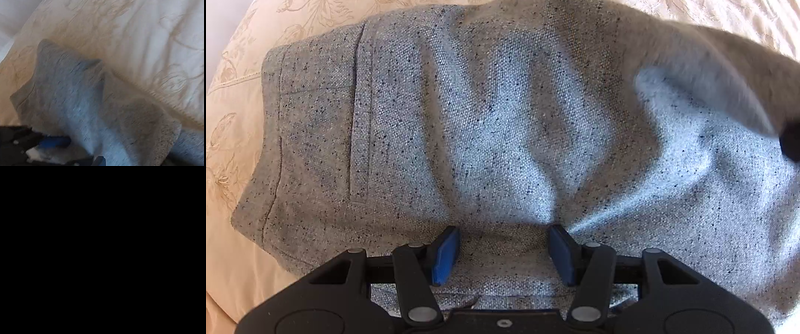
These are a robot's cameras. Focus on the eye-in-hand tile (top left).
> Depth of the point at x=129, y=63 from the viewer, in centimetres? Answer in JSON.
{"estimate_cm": 25.5}
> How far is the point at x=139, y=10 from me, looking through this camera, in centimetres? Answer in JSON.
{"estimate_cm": 28.6}
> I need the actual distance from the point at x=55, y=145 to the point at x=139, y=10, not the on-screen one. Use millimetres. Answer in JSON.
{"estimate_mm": 221}
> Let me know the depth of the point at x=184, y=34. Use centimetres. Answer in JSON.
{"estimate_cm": 21.5}
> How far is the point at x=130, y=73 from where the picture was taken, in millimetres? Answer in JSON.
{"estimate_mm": 247}
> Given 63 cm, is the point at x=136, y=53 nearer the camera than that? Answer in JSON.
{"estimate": true}
